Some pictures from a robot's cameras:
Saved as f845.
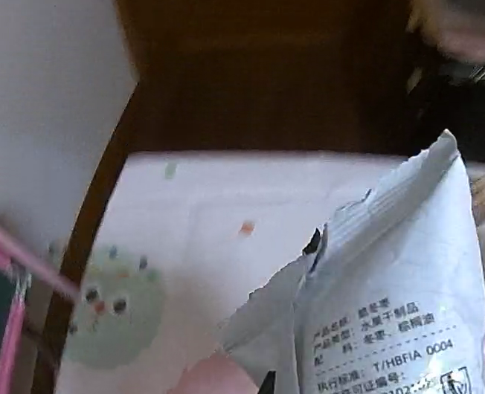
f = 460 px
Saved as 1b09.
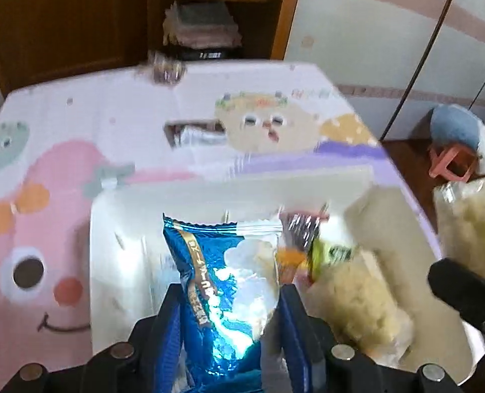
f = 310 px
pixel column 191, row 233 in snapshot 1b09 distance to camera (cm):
11
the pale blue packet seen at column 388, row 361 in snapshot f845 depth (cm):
8
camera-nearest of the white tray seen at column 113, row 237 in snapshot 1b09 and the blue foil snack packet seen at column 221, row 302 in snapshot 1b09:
blue foil snack packet
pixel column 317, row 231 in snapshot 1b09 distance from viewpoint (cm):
34
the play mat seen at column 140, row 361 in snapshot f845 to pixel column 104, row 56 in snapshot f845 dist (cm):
125
